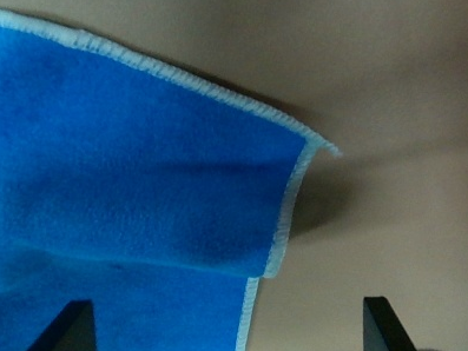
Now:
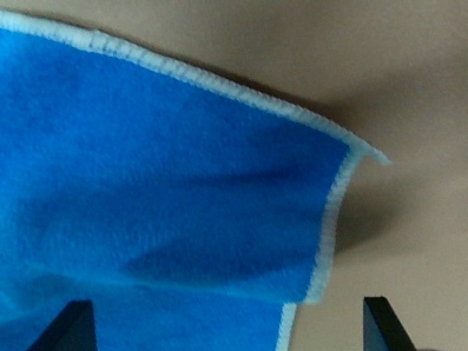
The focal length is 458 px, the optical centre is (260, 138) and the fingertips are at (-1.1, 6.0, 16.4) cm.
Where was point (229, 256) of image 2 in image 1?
[197, 235]
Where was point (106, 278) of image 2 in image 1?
[85, 254]
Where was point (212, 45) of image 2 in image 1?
[187, 46]
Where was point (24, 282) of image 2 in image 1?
[7, 257]
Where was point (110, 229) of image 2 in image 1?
[90, 209]
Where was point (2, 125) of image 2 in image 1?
out of view
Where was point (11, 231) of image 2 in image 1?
out of view
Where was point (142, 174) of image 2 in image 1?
[119, 161]
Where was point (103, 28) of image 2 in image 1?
[87, 28]
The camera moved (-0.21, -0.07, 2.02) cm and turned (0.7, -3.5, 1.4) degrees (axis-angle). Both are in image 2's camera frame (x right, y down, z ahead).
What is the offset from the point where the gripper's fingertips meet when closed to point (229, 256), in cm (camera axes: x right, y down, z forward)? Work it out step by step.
In image 1: (197, 235)
Lens distortion: small
With the camera's turn undone = (197, 235) rotated by (-0.7, 3.5, -1.4) degrees = (228, 241)
Disparity in y = 241 - 256 = -15 px
Pixels from centre = 241 - 138 = 103 px
Depth = (focal length * move down - pixels from centre * move ahead) / disparity = (458 * (-0.07) - 103 * 2.02) / (-15) = (-32.06 - 208.06) / (-15) = -240.12 / (-15) = 16.0 cm
Right of the camera = (x - centre x) * depth / focal length = (229 - 260) * 16.0 / 458 = -1.1 cm
Down from the camera = (y - centre y) * depth / focal length = (256 - 138) * 16.0 / 458 = 4.1 cm
Offset = (right, down, depth) - fingertips = (-1.1, 4.1, 16.0) - (-1.1, 6.0, 16.4) = (0.0, -1.9, -0.4) cm
If I closed now, would that point be between the fingertips? no
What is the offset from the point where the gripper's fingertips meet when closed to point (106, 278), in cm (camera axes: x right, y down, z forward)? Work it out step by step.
In image 1: (85, 254)
Lens distortion: small
With the camera's turn undone = (85, 254) rotated by (-0.7, 3.5, -1.4) degrees = (119, 261)
Disparity in y = 261 - 278 = -17 px
Pixels from centre = 261 - 138 = 123 px
Depth = (focal length * move down - pixels from centre * move ahead) / disparity = (458 * (-0.07) - 123 * 2.02) / (-17) = (-32.06 - 248.46) / (-17) = -280.52 / (-17) = 16.5 cm
Right of the camera = (x - centre x) * depth / focal length = (106 - 260) * 16.5 / 458 = -5.5 cm
Down from the camera = (y - centre y) * depth / focal length = (278 - 138) * 16.5 / 458 = 5.0 cm
Offset = (right, down, depth) - fingertips = (-5.5, 5.0, 16.5) - (-1.1, 6.0, 16.4) = (-4.4, -1.0, 0.1) cm
If I closed now, would that point be between the fingertips? maybe
